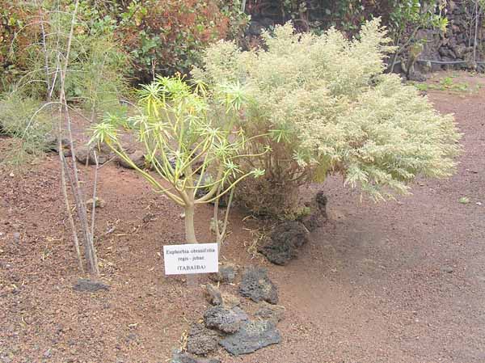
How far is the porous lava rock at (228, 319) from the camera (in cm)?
311.3
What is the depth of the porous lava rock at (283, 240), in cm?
403.5
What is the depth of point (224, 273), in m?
3.633
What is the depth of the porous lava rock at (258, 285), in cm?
355.3
